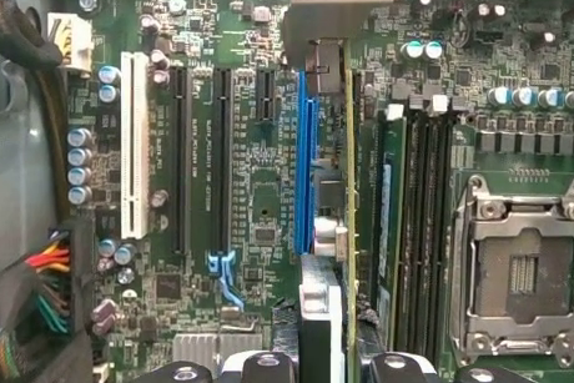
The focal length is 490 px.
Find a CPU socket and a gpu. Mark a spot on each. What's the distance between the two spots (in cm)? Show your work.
CPU socket: at (520, 266), depth ≈ 25.5 cm
Gpu: at (323, 322), depth ≈ 12.4 cm
Gap in the image plane ≈ 11.0 cm
Depth gap = 25.5 − 12.4 = 13.1 cm
Straight-line distance = √(gap in the image plane² + depth gap²) = √(11.0² + 13.1²) = 17.1 cm
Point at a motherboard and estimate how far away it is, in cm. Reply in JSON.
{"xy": [238, 280], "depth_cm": 24.7}
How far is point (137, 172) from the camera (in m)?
0.229
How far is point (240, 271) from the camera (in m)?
0.247
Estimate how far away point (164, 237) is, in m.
0.242
